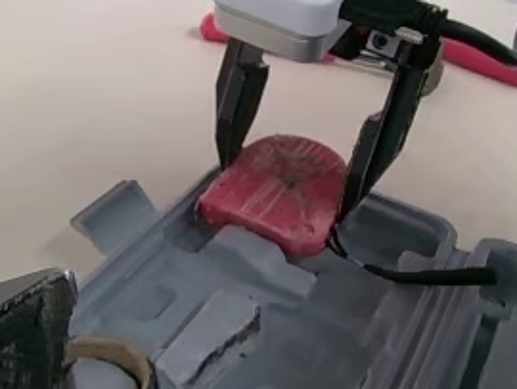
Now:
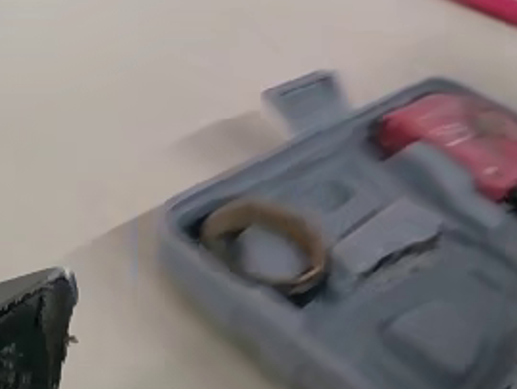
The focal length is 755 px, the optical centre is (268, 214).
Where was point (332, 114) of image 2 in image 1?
[141, 223]
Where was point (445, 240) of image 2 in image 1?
[264, 319]
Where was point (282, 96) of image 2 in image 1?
[88, 224]
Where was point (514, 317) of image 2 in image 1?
[333, 380]
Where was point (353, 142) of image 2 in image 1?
[168, 239]
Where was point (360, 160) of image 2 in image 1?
[177, 255]
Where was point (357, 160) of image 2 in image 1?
[174, 256]
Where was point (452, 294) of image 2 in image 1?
[275, 374]
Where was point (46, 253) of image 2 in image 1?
out of view
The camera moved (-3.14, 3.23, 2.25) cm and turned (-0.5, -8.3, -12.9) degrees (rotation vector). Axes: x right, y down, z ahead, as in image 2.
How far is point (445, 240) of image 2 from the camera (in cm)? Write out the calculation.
Match in image 1: (264, 319)
Lens distortion: small
Corrected for the turn = (264, 319) rotated by (0.5, 8.3, 12.9) degrees = (350, 322)
Disparity in x = 350 − 445 = -95 px
Pixels from centre = 350 − 268 = 82 px
Depth = (focal length × move right − pixels from centre × move ahead) ÷ disparity = (755 × (-3.14) − 82 × 2.25) ÷ (-95) = (-2370.7 − 184.5) ÷ (-95) = -2555.2 ÷ (-95) = 26.9 cm
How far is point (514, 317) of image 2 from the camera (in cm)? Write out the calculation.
Match in image 1: (333, 380)
Lens distortion: small
Corrected for the turn = (333, 380) rotated by (0.5, 8.3, 12.9) degrees = (405, 399)
Disparity in x = 405 − 514 = -109 px
Pixels from centre = 405 − 268 = 137 px
Depth = (focal length × move right − pixels from centre × move ahead) ÷ disparity = (755 × (-3.14) − 137 × 2.25) ÷ (-109) = (-2370.7 − 308.25) ÷ (-109) = -2678.95 ÷ (-109) = 24.6 cm
